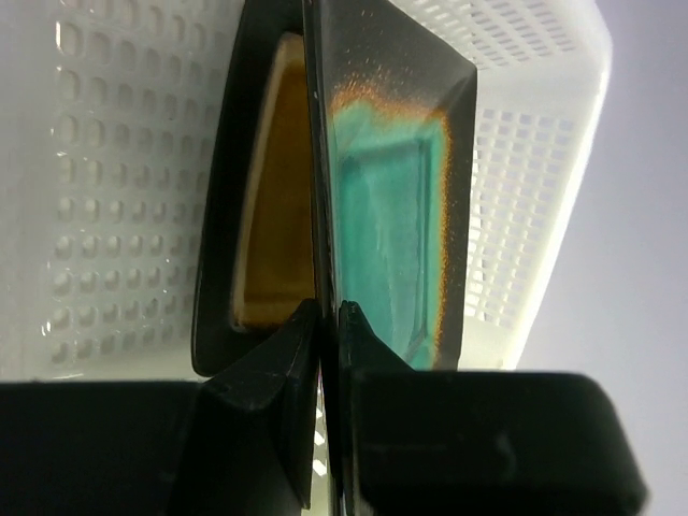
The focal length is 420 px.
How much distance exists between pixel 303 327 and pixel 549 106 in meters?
0.270

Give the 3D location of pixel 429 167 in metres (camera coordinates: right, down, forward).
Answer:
(0.047, -0.055, 0.239)

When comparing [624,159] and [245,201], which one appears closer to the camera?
[245,201]

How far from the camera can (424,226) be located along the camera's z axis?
0.238m

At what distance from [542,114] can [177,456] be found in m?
0.330

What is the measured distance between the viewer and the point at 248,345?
0.712 feet

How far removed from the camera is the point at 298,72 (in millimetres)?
188

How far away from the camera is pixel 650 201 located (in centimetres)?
33.9

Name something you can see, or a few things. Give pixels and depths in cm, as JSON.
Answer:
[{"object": "plastic bin", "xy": [543, 161], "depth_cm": 30.5}, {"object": "amber square plate", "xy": [274, 205], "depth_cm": 20.9}, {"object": "teal square plate", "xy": [392, 238], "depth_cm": 21.1}]

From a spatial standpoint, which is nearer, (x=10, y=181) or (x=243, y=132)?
(x=10, y=181)

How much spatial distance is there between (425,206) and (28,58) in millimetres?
185

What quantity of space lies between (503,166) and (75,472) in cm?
33.4

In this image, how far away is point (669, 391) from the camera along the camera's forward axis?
0.401 metres

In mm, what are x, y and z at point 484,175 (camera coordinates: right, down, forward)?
(107, -69, 327)

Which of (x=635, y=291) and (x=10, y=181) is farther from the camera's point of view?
(x=635, y=291)

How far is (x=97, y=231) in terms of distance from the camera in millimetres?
173

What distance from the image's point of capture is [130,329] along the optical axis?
7.76 inches

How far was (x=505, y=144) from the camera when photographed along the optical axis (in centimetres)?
31.6
